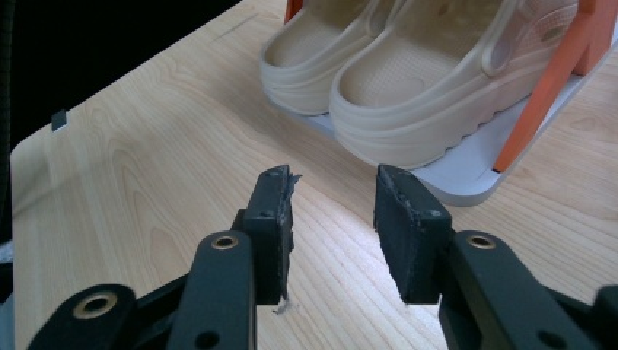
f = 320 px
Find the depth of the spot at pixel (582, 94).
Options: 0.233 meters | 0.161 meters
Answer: 0.233 meters
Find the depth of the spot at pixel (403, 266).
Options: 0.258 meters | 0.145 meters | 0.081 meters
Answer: 0.081 meters
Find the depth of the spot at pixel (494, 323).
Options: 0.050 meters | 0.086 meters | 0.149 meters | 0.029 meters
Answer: 0.050 meters
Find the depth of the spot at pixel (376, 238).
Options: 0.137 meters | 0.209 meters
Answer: 0.209 meters
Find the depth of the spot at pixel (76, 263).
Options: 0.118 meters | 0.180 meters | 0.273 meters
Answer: 0.273 meters
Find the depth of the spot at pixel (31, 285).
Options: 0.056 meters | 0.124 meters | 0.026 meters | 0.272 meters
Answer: 0.272 meters
